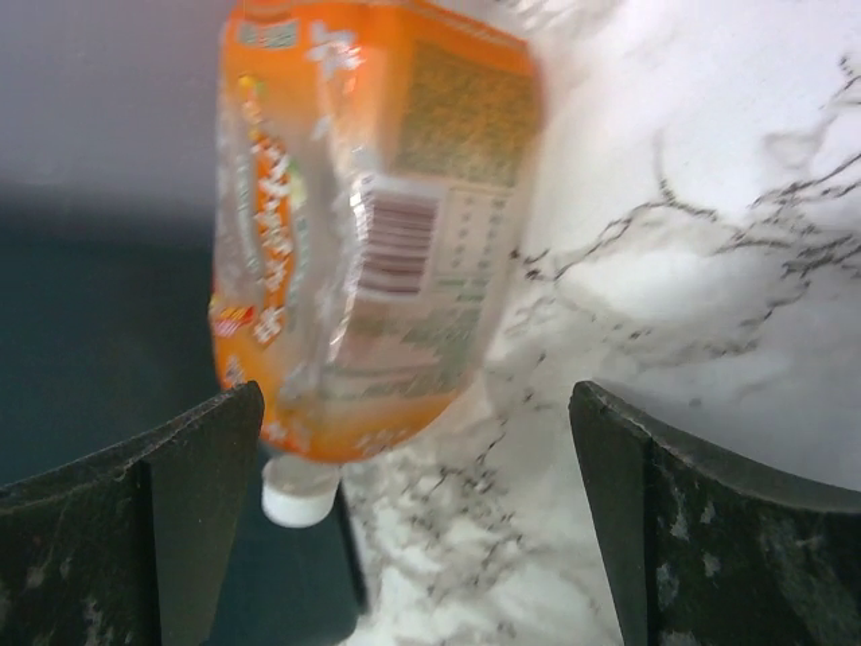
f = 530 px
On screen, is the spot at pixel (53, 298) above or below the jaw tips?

Above

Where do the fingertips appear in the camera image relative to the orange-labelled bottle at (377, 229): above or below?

Below

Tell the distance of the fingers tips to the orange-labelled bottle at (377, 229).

Around 0.047 metres

